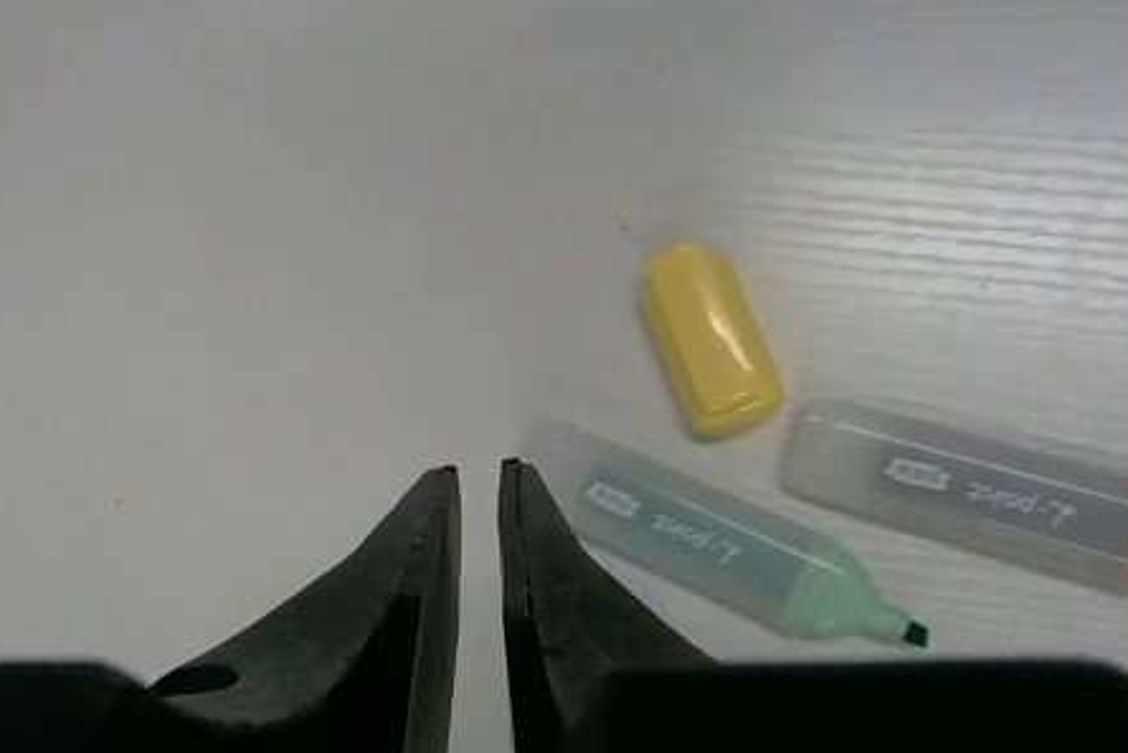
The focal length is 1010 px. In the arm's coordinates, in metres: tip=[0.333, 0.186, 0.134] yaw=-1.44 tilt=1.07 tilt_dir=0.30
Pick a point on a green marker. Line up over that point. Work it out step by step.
Green marker: at (698, 536)
Spot straight below the gripper: (615, 504)
Offset right in the image ≈ 0.019 m
Offset up in the image ≈ -0.008 m
Image right, in the arm's axes = (cos(yaw), sin(yaw)) = (cos(-1.44), sin(-1.44)) = (0.130, -0.991)
Image up, in the arm's axes = (-sin(yaw), cos(yaw)) = (0.991, 0.130)
Move = offset right * image right + offset up * image up = 0.019 * (0.130, -0.991) + (-0.008) * (0.991, 0.130) = (-0.005, -0.020) m
New position = tip + move = (0.333, 0.186) + (-0.005, -0.020) = (0.328, 0.166) m
Length of the move = sqrt((-0.005)^2 + (-0.020)^2) = 0.021 m
Already lined up (within 0.02 m)? 0.021 >= 0.02, so no
